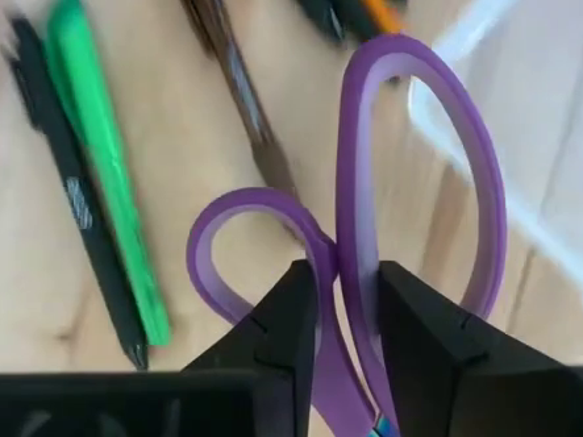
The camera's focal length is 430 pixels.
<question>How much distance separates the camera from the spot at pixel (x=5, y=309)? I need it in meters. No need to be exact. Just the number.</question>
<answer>0.19</answer>
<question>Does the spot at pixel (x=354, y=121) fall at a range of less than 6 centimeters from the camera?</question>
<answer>no</answer>
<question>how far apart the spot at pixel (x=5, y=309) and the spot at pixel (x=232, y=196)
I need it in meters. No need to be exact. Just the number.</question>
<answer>0.14</answer>
